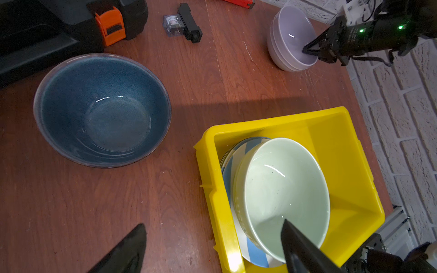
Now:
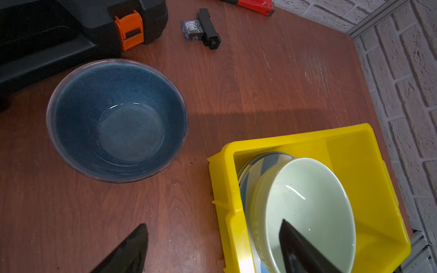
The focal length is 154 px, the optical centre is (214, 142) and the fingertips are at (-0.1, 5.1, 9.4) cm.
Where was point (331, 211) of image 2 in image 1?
[309, 186]
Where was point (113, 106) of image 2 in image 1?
[98, 100]
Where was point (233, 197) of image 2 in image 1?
[214, 175]
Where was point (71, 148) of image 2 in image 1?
[61, 139]
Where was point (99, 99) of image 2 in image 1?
[85, 94]
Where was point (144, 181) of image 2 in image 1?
[134, 169]
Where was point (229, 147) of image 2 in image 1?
[209, 130]
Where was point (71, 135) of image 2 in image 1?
[59, 127]
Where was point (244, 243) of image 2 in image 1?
[228, 224]
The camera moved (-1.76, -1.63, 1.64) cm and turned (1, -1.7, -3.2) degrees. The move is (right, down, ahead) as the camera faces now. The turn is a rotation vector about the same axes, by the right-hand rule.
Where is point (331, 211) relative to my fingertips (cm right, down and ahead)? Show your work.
In image 1: (309, 186)
Lens distortion: small
With the camera's turn undone = (309, 186) rotated by (-1, 1.7, 3.2) degrees = (313, 195)
Disparity in x = 313 − 331 = -18 px
Pixels from centre = 313 − 214 = 99 px
Depth = (focal length × move right − pixels from centre × move ahead) ÷ disparity = (154 × (-1.76) − 99 × 1.64) ÷ (-18) = (-271.04 − 162.36) ÷ (-18) = -433.4 ÷ (-18) = 24.1 cm
Right of the camera ≈ 18.4 cm
Down from the camera ≈ 10.1 cm
From the fingertips = (right, down, depth) − fingertips = (18.4, 10.1, 24.1) − (-0.1, 5.1, 9.4) = (18.5, 5.0, 14.7) cm
If I closed now, would that point be between the fingertips? no
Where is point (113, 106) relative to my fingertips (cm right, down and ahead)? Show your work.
In image 1: (98, 100)
Lens distortion: small
With the camera's turn undone = (98, 100) rotated by (-1, 1.7, 3.2) degrees = (108, 98)
Disparity in y = 98 − 106 = -8 px, too small to triangulate
Estimated depth ≈ 22.9 cm
Right of the camera ≈ -15.2 cm
Down from the camera ≈ -5.0 cm
From the fingertips = (right, down, depth) − fingertips = (-15.2, -5.0, 22.9) − (-0.1, 5.1, 9.4) = (-15.1, -10.1, 13.5) cm
If I closed now, would that point be between the fingertips? no
